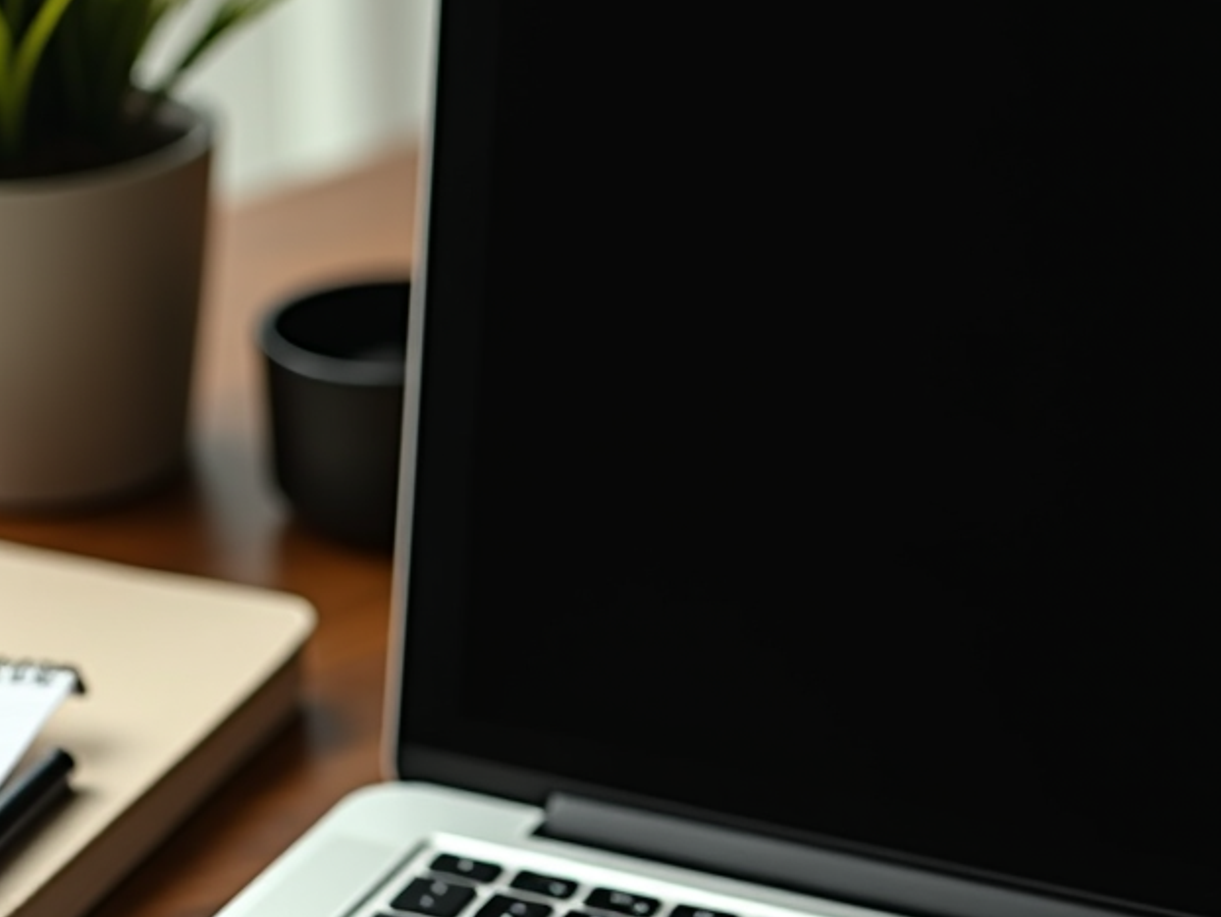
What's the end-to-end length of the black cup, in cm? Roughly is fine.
About 7 centimetres.
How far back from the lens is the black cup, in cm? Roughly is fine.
About 103 centimetres.
